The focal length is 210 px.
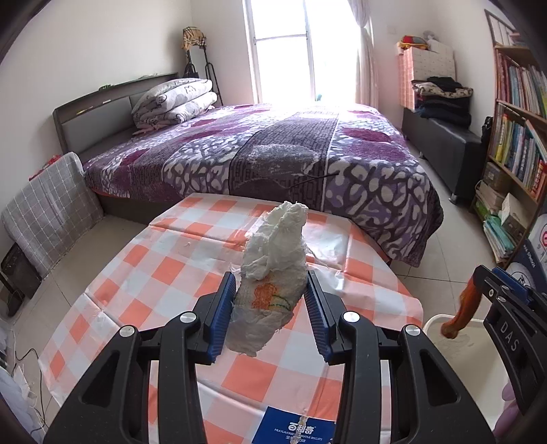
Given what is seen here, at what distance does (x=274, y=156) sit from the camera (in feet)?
1.746

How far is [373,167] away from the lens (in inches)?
17.51

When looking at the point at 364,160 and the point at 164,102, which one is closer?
the point at 364,160

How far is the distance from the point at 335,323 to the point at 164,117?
180.6 cm

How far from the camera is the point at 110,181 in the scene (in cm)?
82.1

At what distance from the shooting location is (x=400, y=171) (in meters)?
0.426

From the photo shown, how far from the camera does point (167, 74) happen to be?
163.2cm

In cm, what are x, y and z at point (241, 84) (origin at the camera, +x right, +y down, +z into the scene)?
(-35.4, -178.8, 221.1)

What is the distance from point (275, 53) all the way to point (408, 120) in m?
1.694

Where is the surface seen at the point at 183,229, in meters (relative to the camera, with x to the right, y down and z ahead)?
(-0.194, 0.007, 0.448)

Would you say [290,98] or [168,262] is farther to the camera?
[290,98]

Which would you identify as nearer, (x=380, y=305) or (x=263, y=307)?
(x=263, y=307)

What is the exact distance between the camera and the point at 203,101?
1593 millimetres

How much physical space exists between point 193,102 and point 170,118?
0.271 m

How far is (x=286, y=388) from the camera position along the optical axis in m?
0.201

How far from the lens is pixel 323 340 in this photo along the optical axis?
0.072 metres

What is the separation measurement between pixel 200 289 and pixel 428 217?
0.557 metres

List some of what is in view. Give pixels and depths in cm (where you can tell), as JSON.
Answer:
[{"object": "orange-and-white checked table", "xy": [144, 273], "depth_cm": 36.2}, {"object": "crumpled white tissue wad", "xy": [274, 253], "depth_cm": 10.3}, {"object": "blue biscuit packet", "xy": [294, 427]}]
